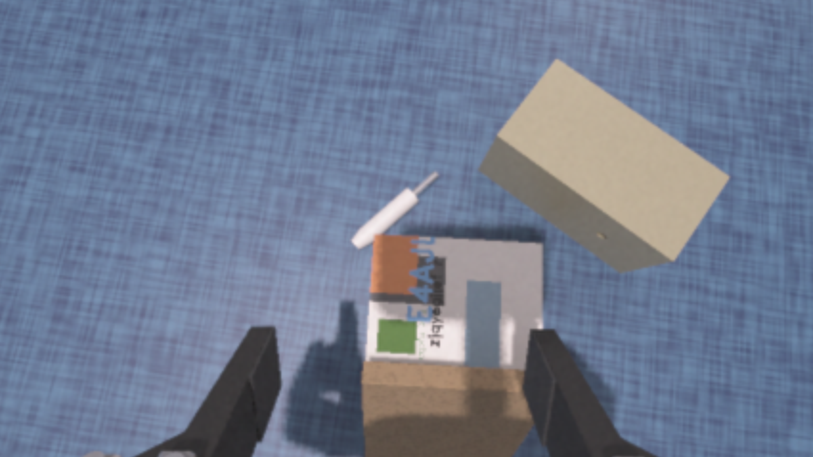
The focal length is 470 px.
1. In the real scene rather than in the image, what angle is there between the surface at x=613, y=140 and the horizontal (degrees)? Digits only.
0
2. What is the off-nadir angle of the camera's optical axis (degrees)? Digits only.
12
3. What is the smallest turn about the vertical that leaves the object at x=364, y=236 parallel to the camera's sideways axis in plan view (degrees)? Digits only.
42
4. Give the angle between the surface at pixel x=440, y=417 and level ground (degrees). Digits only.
58
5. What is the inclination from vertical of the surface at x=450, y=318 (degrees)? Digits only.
90
